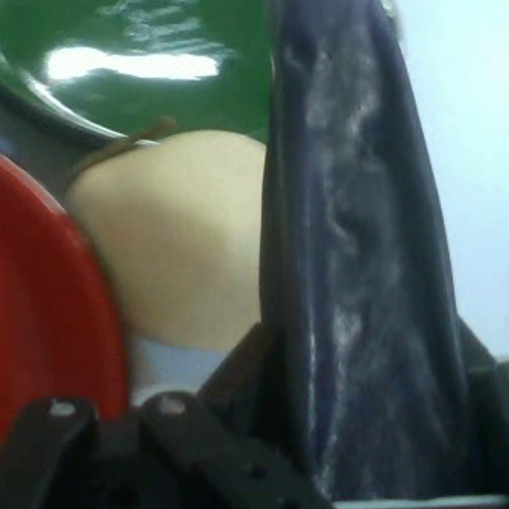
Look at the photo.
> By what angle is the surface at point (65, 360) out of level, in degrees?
About 59°
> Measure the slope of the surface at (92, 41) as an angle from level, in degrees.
About 3°
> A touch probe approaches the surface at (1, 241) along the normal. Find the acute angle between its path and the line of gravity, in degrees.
About 52°
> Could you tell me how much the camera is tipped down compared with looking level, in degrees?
About 48°
